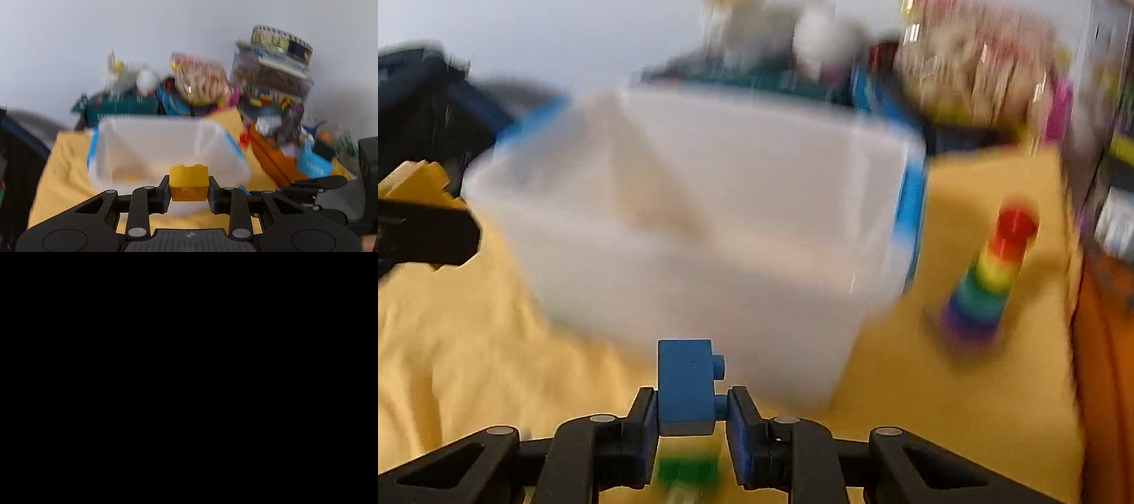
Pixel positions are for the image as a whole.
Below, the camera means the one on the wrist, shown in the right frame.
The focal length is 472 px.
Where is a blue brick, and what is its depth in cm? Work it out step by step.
Location: (688, 387)
Edges: (690, 339), (690, 435)
Apparent size = 435 - 339 = 96 px
Actual size ≈ 2.8 cm
Depth = focal length * actual size / apparent size = 472 * 2.8 / 96 = 13.8 cm
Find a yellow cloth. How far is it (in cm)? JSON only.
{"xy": [414, 371], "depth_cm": 31.5}
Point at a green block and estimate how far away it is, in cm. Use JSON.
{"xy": [688, 472], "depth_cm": 25.0}
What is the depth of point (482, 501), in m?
0.064
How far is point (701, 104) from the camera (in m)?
0.342
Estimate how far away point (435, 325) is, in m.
0.357
